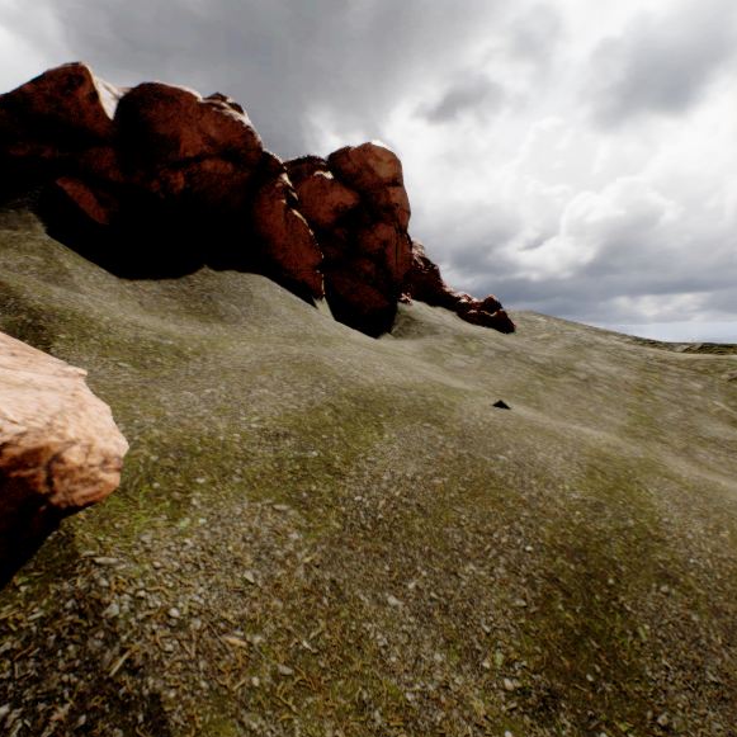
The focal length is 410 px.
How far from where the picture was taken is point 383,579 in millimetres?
3816

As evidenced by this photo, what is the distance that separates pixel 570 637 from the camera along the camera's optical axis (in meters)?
3.99

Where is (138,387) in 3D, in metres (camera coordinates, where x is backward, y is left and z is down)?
(-4.95, 2.82, 0.23)

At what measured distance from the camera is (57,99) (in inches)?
411

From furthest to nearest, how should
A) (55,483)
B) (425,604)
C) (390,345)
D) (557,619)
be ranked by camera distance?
1. (390,345)
2. (557,619)
3. (425,604)
4. (55,483)

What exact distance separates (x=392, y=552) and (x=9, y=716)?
287cm

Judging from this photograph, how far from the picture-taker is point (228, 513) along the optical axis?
3.62 m

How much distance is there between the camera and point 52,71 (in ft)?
33.8

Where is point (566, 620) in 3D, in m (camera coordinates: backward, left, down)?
(-4.11, -1.94, 2.47)

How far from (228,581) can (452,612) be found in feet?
6.70

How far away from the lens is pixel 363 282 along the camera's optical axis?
1857cm

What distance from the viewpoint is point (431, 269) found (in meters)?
24.3

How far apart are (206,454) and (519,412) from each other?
294 inches

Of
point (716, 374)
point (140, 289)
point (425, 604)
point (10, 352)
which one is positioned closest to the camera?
point (425, 604)

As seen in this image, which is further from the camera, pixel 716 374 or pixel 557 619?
pixel 716 374

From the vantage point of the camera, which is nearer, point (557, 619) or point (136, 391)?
point (557, 619)

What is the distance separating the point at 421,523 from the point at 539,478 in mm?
2292

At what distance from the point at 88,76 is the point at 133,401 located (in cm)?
1092

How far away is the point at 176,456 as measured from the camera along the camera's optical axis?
12.8 feet

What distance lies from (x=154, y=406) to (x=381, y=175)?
19469mm

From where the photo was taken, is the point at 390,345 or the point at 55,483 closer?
the point at 55,483

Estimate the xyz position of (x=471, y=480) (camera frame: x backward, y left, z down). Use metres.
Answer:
(-5.41, -1.34, 1.46)

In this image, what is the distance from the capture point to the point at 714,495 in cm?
725
